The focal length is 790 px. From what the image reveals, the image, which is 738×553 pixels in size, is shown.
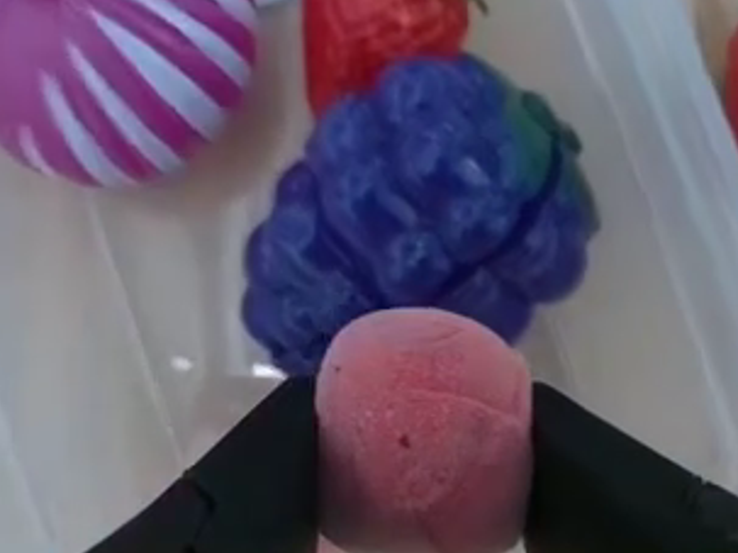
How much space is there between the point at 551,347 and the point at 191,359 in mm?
73

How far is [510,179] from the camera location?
0.115m

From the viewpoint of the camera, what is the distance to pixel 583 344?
6.19 inches

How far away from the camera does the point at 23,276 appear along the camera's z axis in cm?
16.3

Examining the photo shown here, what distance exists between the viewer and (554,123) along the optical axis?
12.2 centimetres

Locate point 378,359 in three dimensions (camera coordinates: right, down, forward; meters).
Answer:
(0.001, 0.010, 0.097)

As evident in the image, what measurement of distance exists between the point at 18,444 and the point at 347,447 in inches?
3.89

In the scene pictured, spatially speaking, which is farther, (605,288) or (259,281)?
(605,288)

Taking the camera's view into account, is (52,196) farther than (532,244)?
Yes

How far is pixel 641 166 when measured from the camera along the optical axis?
161 millimetres

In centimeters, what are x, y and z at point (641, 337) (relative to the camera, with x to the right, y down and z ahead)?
(5.4, 1.2, 15.7)

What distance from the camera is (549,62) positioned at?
0.163m

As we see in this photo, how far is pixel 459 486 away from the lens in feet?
0.295

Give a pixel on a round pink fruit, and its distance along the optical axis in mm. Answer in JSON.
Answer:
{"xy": [422, 439], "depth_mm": 90}

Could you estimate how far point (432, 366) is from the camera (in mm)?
95

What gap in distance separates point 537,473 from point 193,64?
83 mm

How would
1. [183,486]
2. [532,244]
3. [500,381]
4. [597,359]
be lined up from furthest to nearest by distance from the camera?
[597,359] → [532,244] → [500,381] → [183,486]

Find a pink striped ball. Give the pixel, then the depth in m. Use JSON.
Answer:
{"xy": [96, 18], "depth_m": 0.121}

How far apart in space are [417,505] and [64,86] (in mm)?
83
